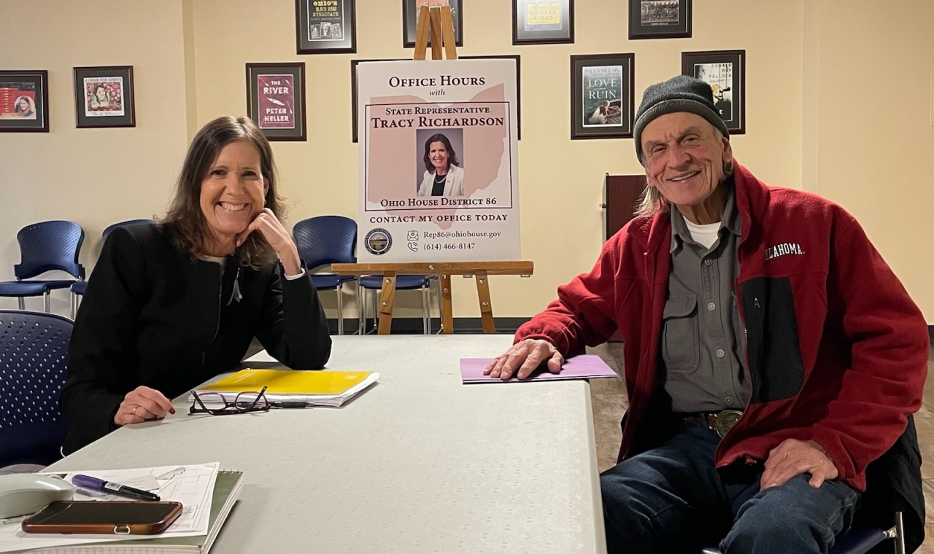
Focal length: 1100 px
[request] What's the camera's distance to the yellow notebook located at (297, 384)?
[reply] 1.81 metres
[request] camera to the smartphone distance pls
[reply] 1.22 metres
[request] Measure the straight-line distance from the purple marker located at (112, 488) to the yellow notebook located at (297, 384).
[reply] 0.54 metres
